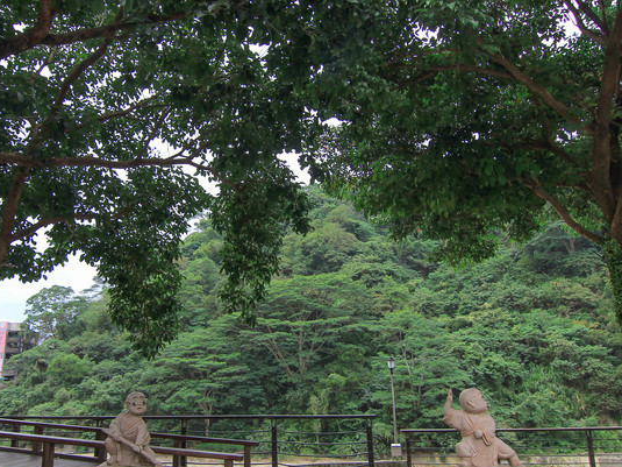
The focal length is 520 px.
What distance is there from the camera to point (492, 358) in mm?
26626

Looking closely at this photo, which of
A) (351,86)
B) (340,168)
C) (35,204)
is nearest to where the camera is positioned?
(351,86)

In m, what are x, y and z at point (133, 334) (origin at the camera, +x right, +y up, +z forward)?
(-3.25, -1.85, 9.08)

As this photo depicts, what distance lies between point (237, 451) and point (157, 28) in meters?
19.5

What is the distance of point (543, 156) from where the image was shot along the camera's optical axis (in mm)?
8919

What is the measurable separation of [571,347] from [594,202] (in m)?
19.2

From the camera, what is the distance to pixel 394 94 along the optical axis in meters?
7.03

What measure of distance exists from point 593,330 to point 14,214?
29.1 metres

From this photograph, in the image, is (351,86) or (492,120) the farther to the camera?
(492,120)

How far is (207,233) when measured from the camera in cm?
4051

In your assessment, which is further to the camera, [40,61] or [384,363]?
[384,363]

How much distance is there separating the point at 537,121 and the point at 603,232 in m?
2.08

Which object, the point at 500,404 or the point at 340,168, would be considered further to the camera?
the point at 500,404

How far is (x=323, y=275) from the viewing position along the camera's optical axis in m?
28.6

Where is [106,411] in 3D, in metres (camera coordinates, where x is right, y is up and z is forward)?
(-12.05, -10.47, 28.94)

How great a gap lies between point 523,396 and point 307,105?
76.5 ft

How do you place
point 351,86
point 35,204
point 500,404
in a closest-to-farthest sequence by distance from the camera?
point 351,86 < point 35,204 < point 500,404

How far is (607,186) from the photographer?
823cm

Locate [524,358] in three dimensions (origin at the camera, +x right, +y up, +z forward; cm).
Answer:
(1125, -665, 2844)

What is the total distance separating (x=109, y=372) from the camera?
103ft

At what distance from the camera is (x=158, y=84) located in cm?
820

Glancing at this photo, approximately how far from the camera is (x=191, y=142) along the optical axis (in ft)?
26.1

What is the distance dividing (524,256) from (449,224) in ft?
88.3
